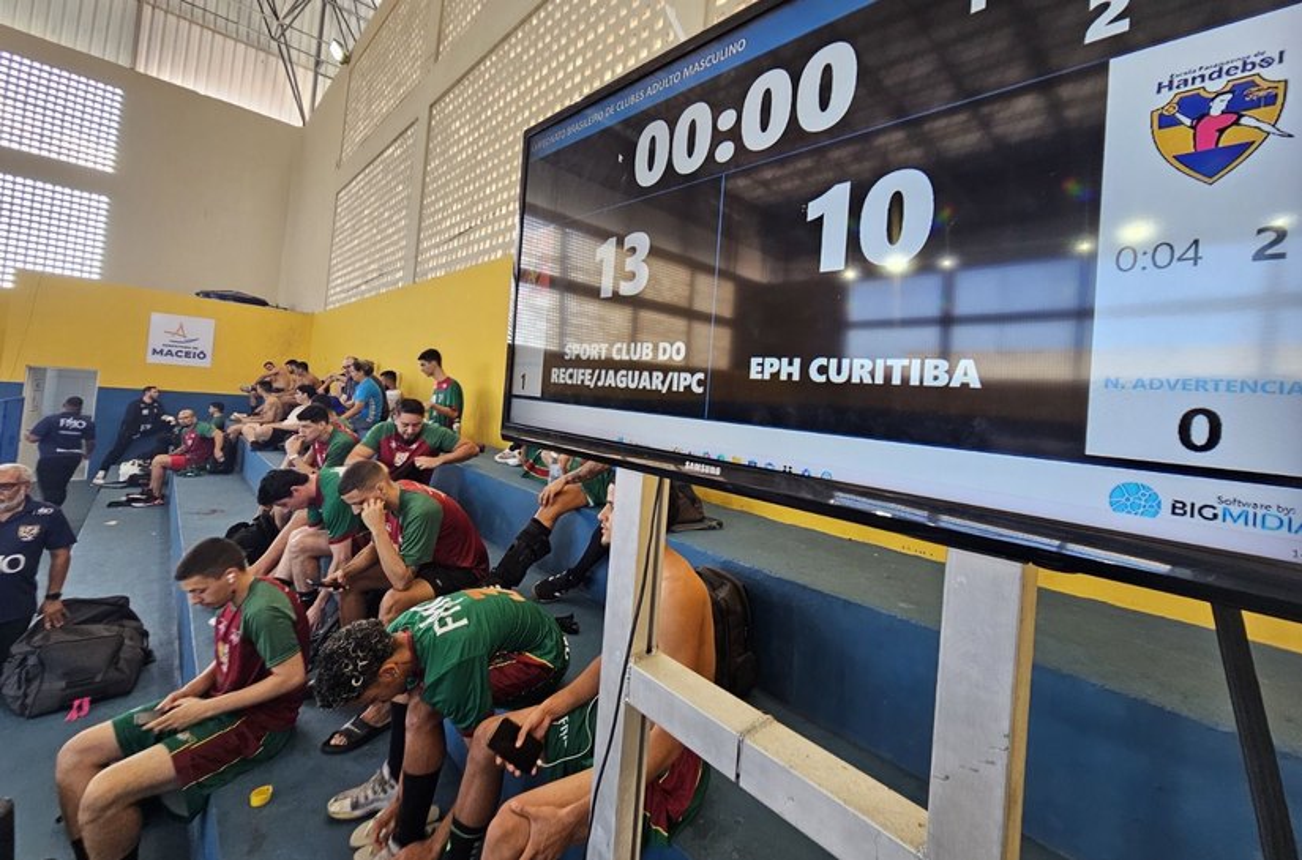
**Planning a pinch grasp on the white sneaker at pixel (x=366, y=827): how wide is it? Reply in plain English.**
The width of the white sneaker at pixel (x=366, y=827) is 0.1 m.

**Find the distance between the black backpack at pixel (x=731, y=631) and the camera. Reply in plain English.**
The range from the camera to the black backpack at pixel (x=731, y=631) is 1.9 m.

